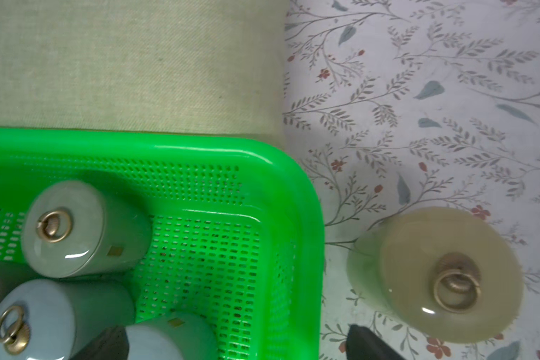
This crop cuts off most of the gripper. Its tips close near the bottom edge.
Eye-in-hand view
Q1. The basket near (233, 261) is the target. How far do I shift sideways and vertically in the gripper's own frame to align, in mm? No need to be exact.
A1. left: 5 millimeters, then down: 78 millimeters

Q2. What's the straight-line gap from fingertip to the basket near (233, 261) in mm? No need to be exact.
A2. 164 millimeters

